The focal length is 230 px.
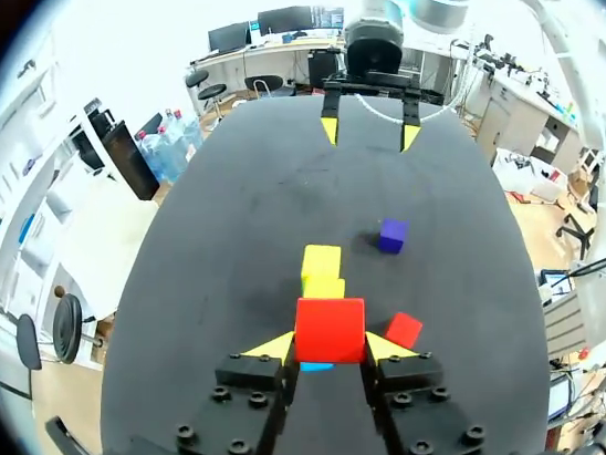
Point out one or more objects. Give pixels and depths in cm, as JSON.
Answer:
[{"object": "purple cube", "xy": [393, 235], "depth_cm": 27.2}, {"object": "red cube", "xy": [330, 328], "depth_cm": 9.5}]

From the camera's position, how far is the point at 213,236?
1.135ft

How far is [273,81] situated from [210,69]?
78.71 inches

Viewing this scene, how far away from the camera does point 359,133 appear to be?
47.2 cm

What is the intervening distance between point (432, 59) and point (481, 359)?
115.03 inches

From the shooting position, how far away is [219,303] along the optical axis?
0.909ft

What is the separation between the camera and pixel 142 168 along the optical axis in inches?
61.29

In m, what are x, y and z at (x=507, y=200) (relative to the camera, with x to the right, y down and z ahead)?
(0.389, -0.063, 0.320)

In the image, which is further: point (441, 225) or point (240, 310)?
point (441, 225)

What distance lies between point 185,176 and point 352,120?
1.324 feet

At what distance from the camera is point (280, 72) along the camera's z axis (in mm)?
2584

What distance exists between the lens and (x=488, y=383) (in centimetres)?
16.2

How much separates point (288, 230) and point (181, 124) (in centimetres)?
184.0

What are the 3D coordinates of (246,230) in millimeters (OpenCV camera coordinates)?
(-86, 4, 343)

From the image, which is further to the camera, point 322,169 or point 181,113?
point 181,113

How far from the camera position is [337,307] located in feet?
0.325

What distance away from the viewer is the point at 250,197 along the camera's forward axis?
0.386m

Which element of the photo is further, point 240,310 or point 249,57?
point 249,57
